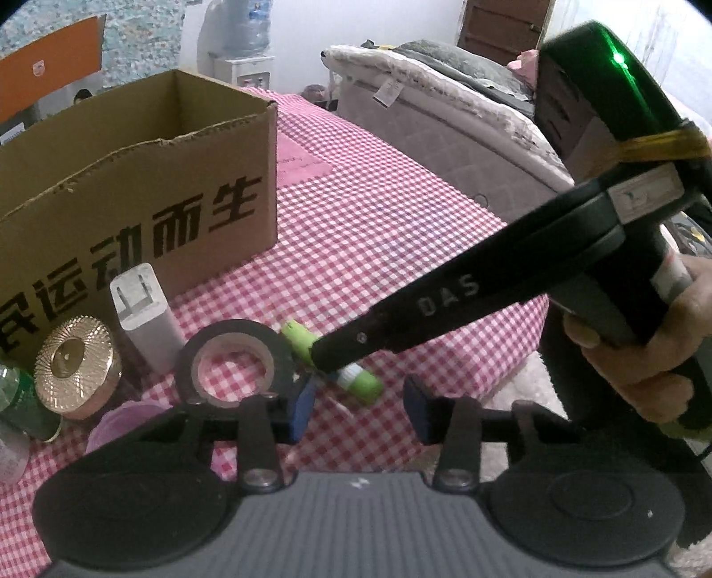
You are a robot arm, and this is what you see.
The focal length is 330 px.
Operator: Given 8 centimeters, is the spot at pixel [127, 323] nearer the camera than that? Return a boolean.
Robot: False
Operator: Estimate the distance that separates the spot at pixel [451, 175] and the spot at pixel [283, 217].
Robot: 48.4 centimeters
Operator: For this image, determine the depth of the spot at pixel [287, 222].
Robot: 27.5 centimeters
